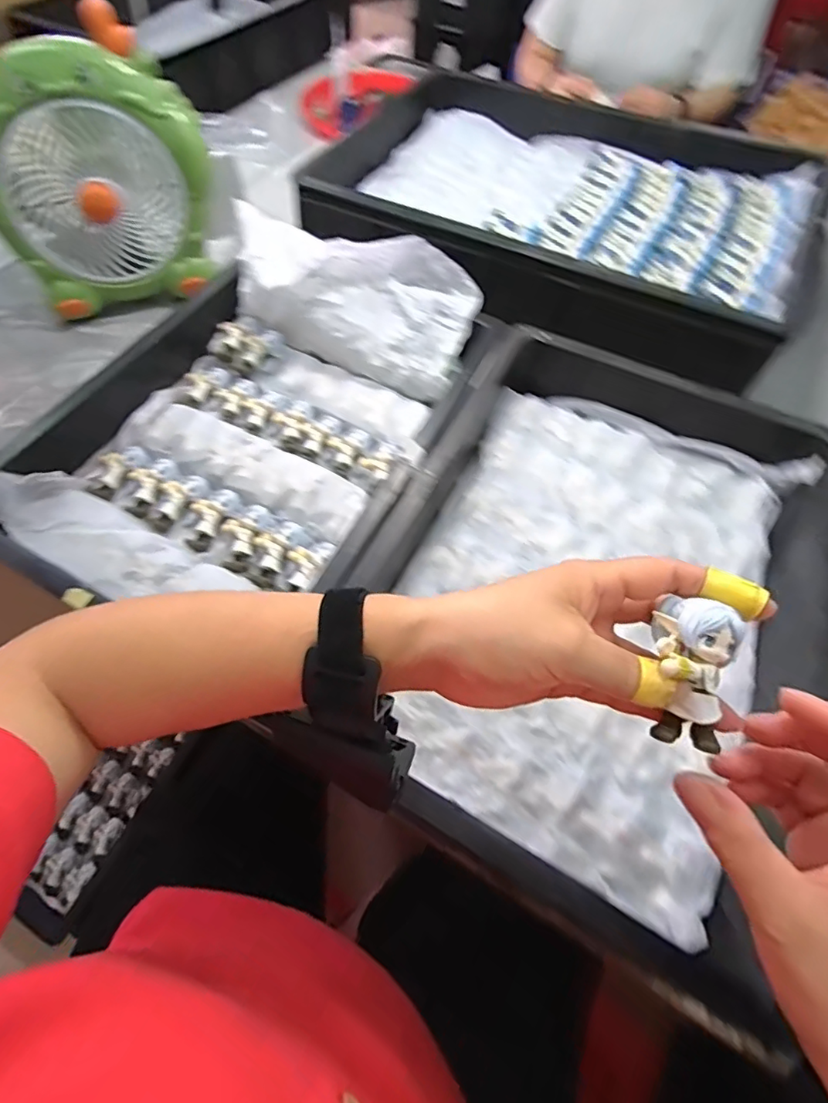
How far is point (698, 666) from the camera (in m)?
0.222
